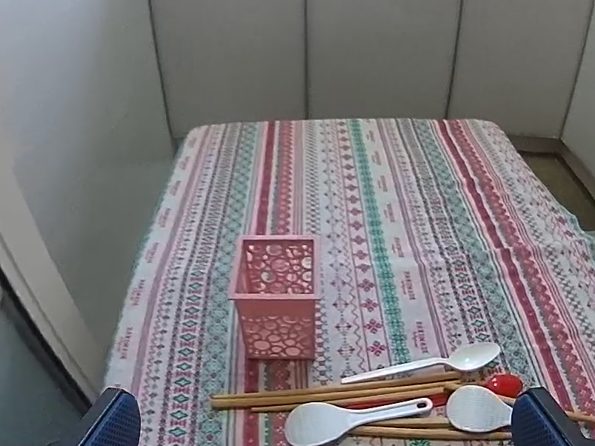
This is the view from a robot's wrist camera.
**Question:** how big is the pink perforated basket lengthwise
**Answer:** 120 mm

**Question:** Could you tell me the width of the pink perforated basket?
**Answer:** 72 mm

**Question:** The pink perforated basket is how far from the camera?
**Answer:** 457 mm

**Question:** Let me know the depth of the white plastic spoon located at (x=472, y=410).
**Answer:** 395 mm

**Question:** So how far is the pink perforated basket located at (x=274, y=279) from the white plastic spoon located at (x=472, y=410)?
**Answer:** 232 mm

